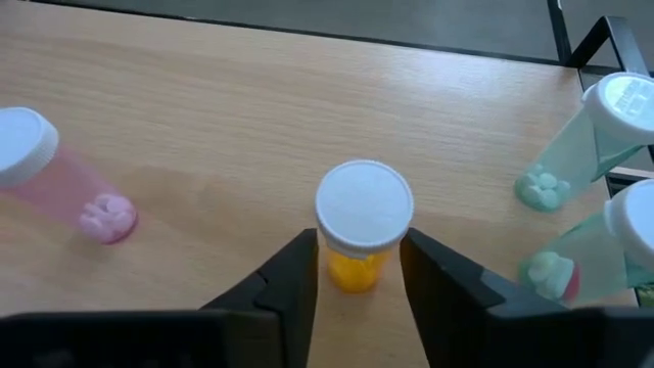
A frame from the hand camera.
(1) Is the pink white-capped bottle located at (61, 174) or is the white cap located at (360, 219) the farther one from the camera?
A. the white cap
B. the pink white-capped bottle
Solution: B. the pink white-capped bottle
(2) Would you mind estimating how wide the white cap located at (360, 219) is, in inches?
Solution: 1.0 in.
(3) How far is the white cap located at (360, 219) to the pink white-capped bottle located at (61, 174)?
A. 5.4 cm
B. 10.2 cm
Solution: B. 10.2 cm
